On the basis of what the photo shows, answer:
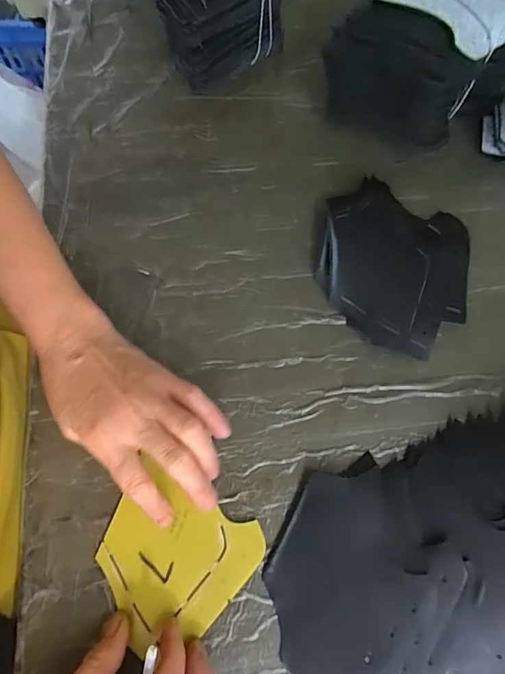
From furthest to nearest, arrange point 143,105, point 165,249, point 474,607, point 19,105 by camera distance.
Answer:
point 19,105
point 143,105
point 165,249
point 474,607

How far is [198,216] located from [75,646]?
327 millimetres

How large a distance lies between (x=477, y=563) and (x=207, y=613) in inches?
7.07

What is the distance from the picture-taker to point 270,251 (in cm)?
35.8

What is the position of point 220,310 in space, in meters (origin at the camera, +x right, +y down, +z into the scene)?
(-0.026, -0.022, 0.336)

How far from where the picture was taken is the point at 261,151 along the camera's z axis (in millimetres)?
389

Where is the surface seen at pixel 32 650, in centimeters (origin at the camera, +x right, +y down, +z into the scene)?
(-13.7, 19.6, 25.2)

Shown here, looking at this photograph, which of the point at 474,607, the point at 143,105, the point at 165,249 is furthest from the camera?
the point at 143,105

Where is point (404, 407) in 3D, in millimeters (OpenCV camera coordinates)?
(118, 55, 322)

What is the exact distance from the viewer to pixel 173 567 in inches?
10.75

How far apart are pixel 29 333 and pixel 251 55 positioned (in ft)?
1.101

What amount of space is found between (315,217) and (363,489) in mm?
229

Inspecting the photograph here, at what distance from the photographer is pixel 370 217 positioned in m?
0.348

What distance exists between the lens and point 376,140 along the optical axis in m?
0.384

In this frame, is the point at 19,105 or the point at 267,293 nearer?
the point at 267,293

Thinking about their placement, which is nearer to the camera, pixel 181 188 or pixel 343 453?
pixel 343 453

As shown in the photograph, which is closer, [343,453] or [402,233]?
[343,453]

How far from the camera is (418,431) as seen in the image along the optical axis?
31.5 centimetres

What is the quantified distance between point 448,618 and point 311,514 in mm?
104

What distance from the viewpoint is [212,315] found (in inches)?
13.19

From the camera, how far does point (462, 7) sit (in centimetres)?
32.2

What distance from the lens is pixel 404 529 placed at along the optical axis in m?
0.275

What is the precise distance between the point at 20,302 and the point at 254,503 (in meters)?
0.212
